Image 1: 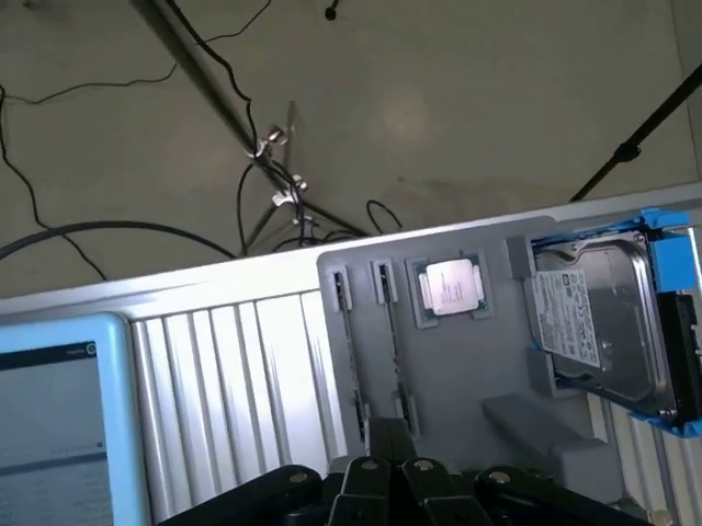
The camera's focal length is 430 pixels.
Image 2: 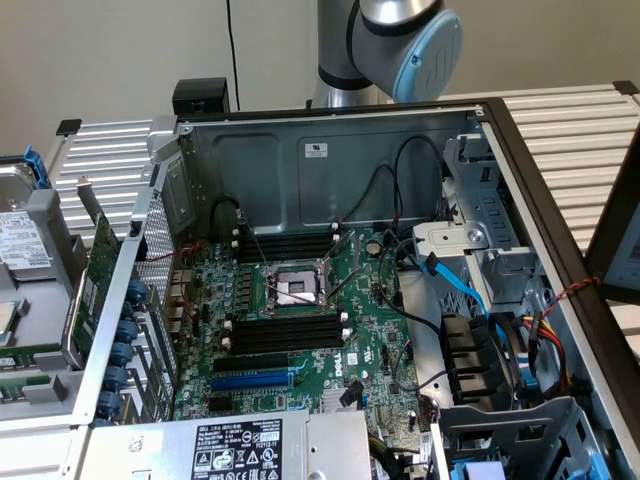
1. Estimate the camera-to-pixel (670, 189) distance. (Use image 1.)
Approximately 375 millimeters.
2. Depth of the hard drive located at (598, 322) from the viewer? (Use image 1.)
Approximately 259 millimeters.
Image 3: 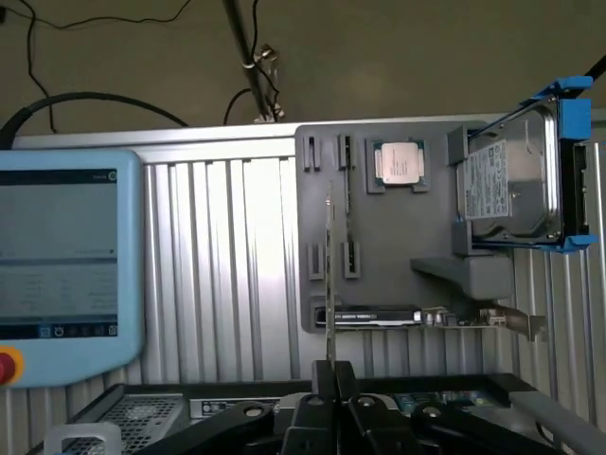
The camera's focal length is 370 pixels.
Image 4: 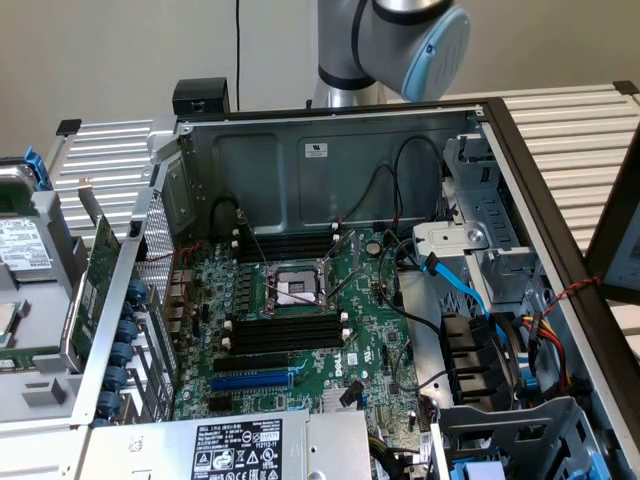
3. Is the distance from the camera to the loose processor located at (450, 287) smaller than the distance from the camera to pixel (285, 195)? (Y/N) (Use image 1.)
Y.
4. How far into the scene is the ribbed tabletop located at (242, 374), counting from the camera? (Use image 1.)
Approximately 364 millimeters.
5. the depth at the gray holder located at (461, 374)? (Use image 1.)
Approximately 360 millimeters.
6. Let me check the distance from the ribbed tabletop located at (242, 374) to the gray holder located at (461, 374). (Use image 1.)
Approximately 183 millimeters.
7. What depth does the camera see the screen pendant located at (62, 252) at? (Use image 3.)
Approximately 362 millimeters.
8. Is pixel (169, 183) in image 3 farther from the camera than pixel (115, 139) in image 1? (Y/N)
N.
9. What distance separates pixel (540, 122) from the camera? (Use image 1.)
Approximately 1254 millimeters.
